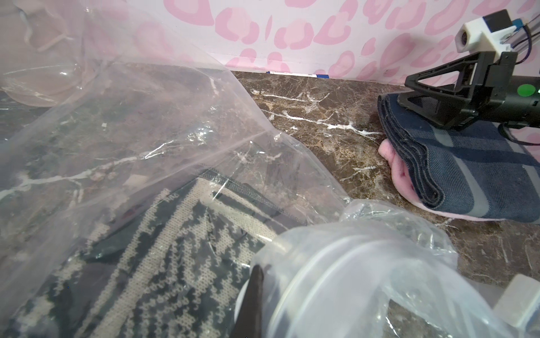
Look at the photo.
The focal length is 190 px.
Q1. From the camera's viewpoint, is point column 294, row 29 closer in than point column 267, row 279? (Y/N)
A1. N.

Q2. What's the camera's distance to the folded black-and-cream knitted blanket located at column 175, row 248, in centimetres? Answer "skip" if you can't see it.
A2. Around 15.3 centimetres.

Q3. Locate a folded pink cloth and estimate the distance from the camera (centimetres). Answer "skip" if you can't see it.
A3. column 391, row 151, 32.5 centimetres

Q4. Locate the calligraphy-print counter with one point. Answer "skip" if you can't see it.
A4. skip

